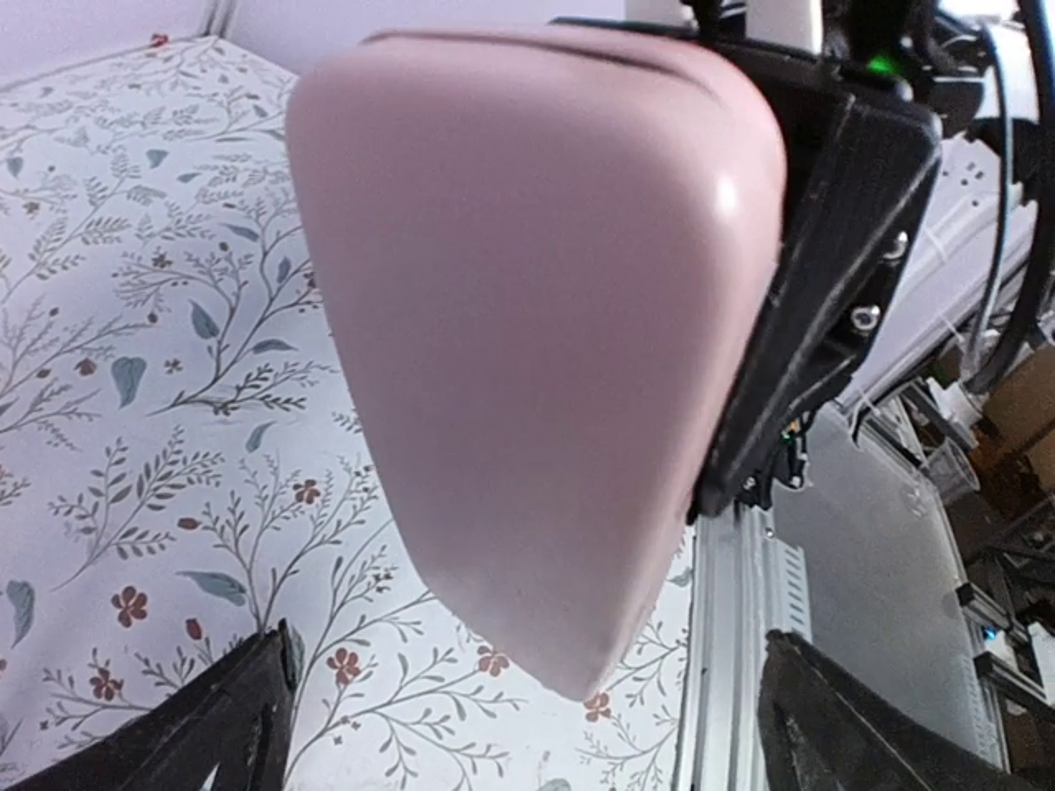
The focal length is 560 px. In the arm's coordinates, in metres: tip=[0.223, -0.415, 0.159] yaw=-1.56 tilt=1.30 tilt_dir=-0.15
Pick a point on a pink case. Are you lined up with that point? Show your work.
Pink case: pixel (503, 173)
Where the gripper would land if lowered straight down: (338, 755)
Offset right in the picture: about -0.042 m, ignoring height (the point only appears right of the landing spot because of the viewpoint)
Offset up in the picture: about 0.018 m
Picture right, in the arm's axes = (cos(yaw), sin(yaw)) = (cos(-1.56), sin(-1.56)) = (0.011, -1.000)
Picture up, in the arm's axes = (-sin(yaw), cos(yaw)) = (1.000, 0.011)
Move = offset right * picture right + offset up * picture up = -0.042 * (0.011, -1.000) + 0.018 * (1.000, 0.011) = (0.018, 0.042) m
New position = tip + move = (0.223, -0.415) + (0.018, 0.042) = (0.241, -0.373) m
Length of the move = sqrt(0.018^2 + 0.042^2) = 0.046 m
Lined up (within 0.02 m)? 0.046 >= 0.02, so no
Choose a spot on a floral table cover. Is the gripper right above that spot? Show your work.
Floral table cover: pixel (192, 501)
Where the gripper would land if lowered straight down: (338, 755)
Offset right in the picture: about -0.089 m
Offset up in the picture: about 0.094 m
Picture right, in the arm's axes = (cos(yaw), sin(yaw)) = (cos(-1.56), sin(-1.56)) = (0.011, -1.000)
Picture up, in the arm's axes = (-sin(yaw), cos(yaw)) = (1.000, 0.011)
Move = offset right * picture right + offset up * picture up = -0.089 * (0.011, -1.000) + 0.094 * (1.000, 0.011) = (0.093, 0.090) m
New position = tip + move = (0.223, -0.415) + (0.093, 0.090) = (0.316, -0.325) m
Length of the move = sqrt(0.093^2 + 0.090^2) = 0.129 m
Lined up (within 0.02 m)? 0.129 >= 0.02, so no
